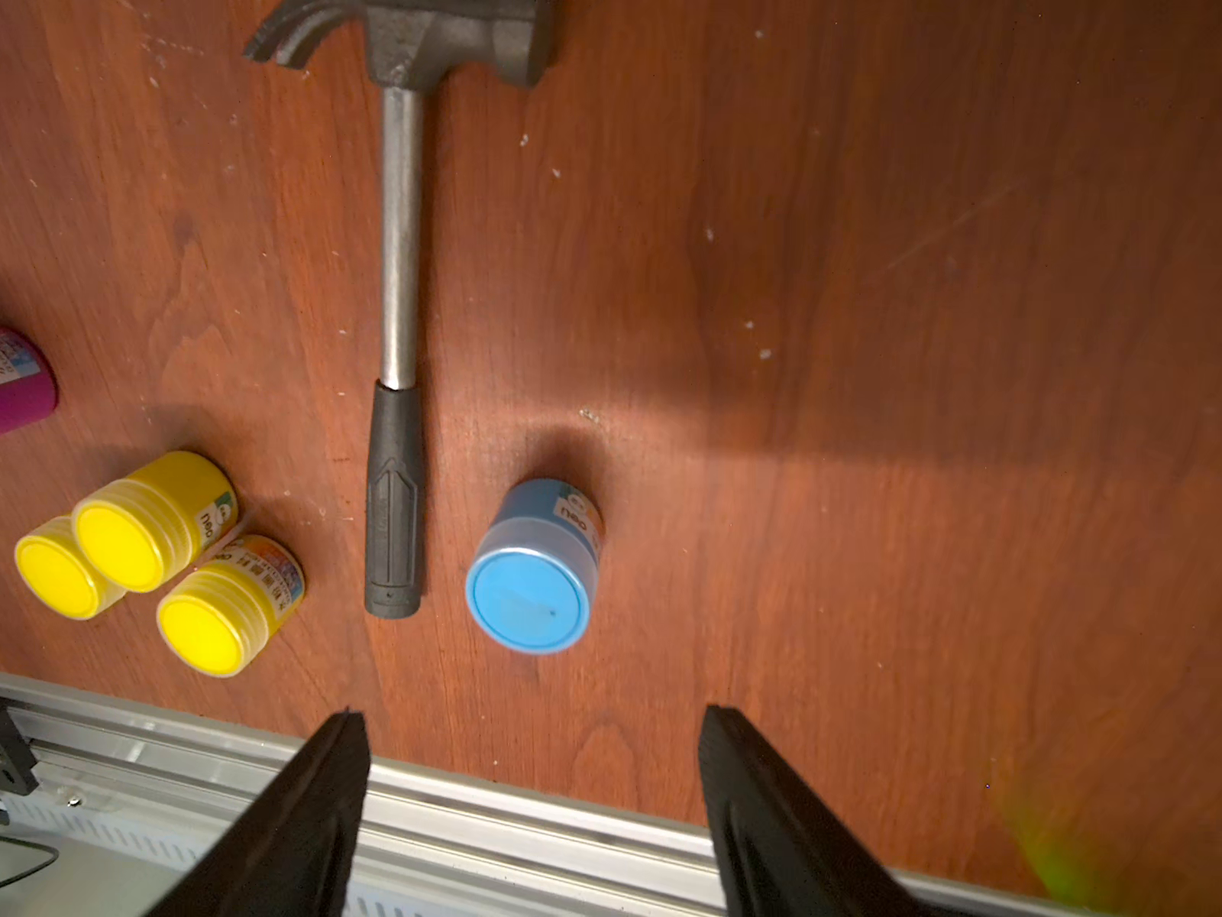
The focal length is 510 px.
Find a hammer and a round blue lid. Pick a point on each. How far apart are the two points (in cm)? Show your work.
Hammer: pixel (427, 36), depth ≈ 10.0 cm
Round blue lid: pixel (524, 594), depth ≈ 12.9 cm
Offset in the image plane ≈ 11.0 cm
Depth offset = 12.9 − 10.0 = 2.9 cm
Straight-line distance = √(offset in the image plane² + depth offset²) = √(11.0² + 2.9²) = 11.4 cm
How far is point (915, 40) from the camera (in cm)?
9.5
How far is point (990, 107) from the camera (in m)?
0.096
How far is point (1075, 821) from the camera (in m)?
0.160
